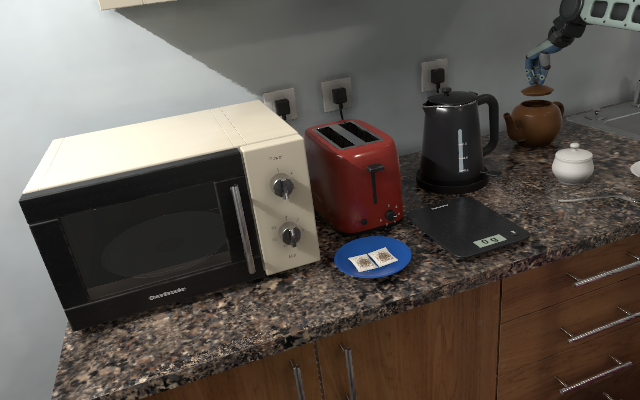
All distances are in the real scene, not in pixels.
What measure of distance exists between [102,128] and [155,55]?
0.708 feet

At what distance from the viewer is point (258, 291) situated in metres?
0.919

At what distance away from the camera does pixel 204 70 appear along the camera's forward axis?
3.938 ft

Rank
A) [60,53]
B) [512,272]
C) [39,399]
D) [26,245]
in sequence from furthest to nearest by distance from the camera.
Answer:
[39,399]
[26,245]
[60,53]
[512,272]

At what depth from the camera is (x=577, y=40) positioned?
153.2cm

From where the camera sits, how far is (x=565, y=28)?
4.004 feet

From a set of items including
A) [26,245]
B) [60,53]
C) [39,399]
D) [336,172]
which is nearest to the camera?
[336,172]

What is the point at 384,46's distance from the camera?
1.330m

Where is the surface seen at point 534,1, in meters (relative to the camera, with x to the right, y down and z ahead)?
(0.626, -0.579, 1.431)

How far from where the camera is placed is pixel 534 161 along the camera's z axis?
1.314 metres

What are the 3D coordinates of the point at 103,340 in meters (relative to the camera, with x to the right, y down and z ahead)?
(-0.371, 0.241, 0.842)

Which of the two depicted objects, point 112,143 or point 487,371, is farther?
point 487,371

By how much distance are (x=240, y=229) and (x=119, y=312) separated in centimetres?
26.4

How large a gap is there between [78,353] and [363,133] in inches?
28.11

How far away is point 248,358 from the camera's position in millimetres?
788

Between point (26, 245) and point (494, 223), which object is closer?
point (494, 223)

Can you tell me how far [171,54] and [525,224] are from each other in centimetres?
88.6

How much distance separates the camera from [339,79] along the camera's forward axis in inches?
51.70

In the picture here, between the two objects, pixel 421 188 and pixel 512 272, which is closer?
pixel 512 272

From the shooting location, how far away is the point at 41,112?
1117 millimetres

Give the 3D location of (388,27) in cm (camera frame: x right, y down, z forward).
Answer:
(18.3, -46.2, 131.4)

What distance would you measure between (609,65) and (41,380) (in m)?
1.976

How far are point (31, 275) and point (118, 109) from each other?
0.484m
